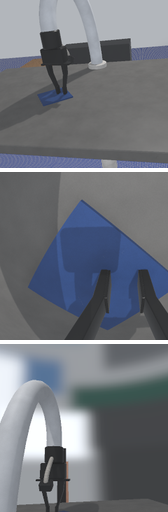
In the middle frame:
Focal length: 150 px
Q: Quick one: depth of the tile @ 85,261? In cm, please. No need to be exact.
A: 12 centimetres
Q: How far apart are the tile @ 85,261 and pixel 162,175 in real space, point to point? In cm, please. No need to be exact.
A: 8 centimetres
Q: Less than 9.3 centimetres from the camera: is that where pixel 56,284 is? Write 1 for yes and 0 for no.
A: 0
